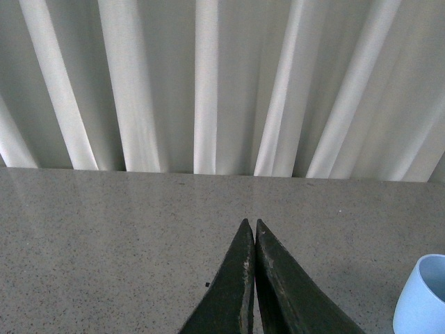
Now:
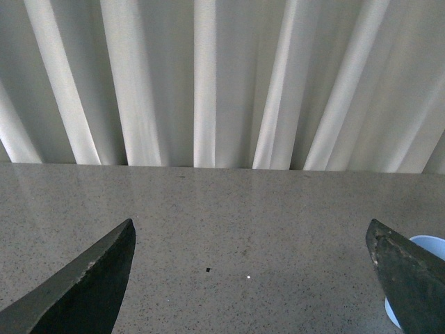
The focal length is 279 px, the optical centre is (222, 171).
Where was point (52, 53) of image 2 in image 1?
[48, 56]
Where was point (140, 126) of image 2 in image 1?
[138, 132]
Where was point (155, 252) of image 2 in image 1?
[152, 264]
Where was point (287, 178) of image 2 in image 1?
[289, 186]
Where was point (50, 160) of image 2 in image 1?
[46, 165]
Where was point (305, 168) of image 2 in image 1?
[308, 176]
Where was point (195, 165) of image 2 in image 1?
[195, 172]
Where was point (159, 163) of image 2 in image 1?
[158, 169]
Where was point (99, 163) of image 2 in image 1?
[97, 168]
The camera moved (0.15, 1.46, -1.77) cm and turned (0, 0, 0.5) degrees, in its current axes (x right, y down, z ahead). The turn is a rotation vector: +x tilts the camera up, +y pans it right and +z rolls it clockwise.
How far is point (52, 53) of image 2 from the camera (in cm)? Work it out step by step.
Same point in image 1: (48, 56)
Lens distortion: small
With the camera's turn undone = (48, 56) rotated by (0, 0, -0.5) degrees = (47, 58)
Parallax in x = 47 - 52 = -5 px, too small to triangulate
Depth by eye ≈ 50.1 cm
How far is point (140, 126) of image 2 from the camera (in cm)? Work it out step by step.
Same point in image 1: (138, 132)
Lens distortion: small
With the camera's turn undone = (138, 132) rotated by (0, 0, -0.5) degrees = (138, 133)
Parallax in y = 133 - 126 = 7 px, too small to triangulate
Depth by eye ≈ 59.1 cm
